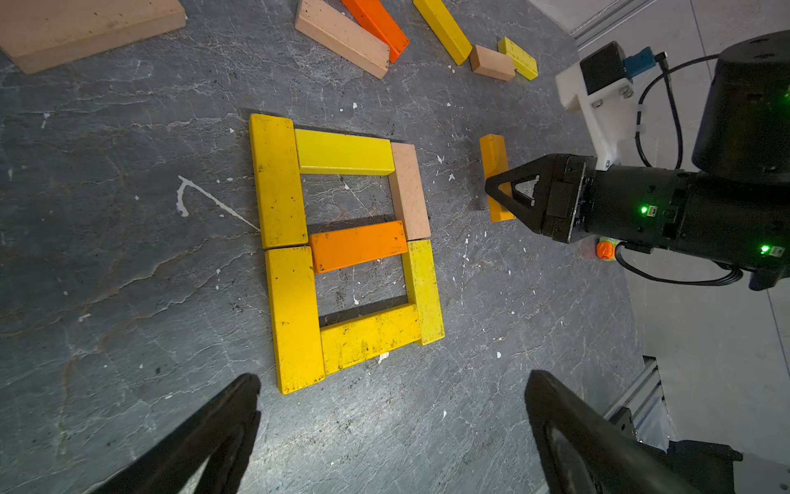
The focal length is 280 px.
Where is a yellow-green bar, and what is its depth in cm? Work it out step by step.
Pixel: (330, 153)
Edges: (344, 173), (345, 134)
Apparent span = √((345 − 344)² + (173 − 134)²) = 39 px
Physical span ≈ 3.2 cm
Distance from the camera = focal length × physical span / apparent span = 280 × 3.2 / 39 = 23.0 cm
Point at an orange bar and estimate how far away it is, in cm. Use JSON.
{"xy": [355, 245], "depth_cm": 22.4}
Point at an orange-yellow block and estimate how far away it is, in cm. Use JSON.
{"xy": [492, 143], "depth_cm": 30.0}
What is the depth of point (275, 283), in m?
0.186
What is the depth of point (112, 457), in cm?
14.3
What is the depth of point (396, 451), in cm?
23.1
